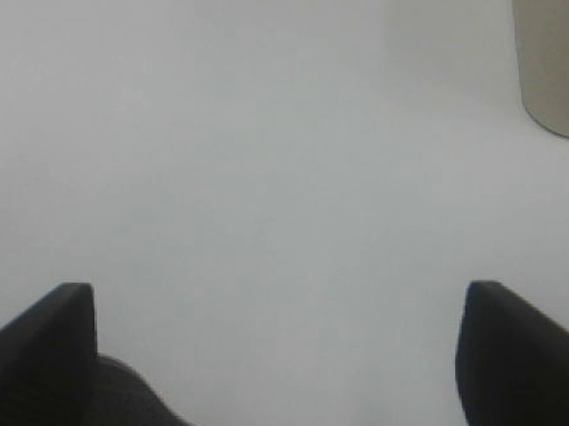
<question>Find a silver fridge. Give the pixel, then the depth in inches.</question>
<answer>Not visible</answer>
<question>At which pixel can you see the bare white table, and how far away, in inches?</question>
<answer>(186, 106), 16.2 inches</answer>
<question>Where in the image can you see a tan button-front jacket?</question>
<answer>Tan button-front jacket not found</answer>
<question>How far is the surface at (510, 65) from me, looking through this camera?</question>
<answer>Approximately 16.8 inches</answer>
